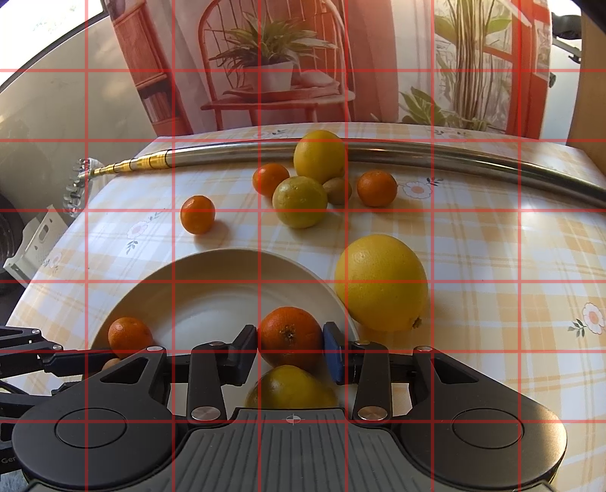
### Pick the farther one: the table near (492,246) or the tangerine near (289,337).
The table

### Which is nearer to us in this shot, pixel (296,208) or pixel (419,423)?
Pixel (419,423)

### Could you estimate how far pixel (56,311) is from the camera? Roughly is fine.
10 inches

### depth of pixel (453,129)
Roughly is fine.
14 inches

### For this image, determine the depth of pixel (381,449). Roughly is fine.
2 inches

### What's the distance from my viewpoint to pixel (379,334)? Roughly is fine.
7 inches

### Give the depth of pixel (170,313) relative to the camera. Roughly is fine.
8 inches

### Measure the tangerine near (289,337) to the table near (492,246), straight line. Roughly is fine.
8 inches

